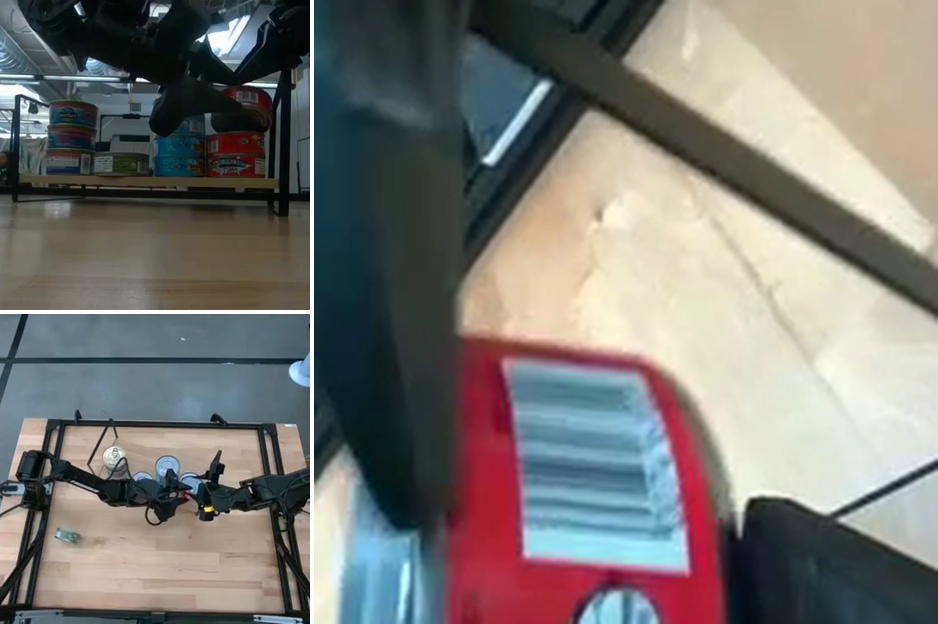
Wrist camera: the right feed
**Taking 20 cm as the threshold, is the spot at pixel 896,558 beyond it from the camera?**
No

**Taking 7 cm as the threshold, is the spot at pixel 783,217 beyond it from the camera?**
Yes

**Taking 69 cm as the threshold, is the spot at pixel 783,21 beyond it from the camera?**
No

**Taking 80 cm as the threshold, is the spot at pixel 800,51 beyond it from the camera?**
No

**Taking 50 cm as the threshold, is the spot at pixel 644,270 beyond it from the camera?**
No

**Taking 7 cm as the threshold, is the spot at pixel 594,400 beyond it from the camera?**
Yes

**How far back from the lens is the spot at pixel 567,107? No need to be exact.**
45 cm

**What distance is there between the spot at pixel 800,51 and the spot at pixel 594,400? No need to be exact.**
27 cm

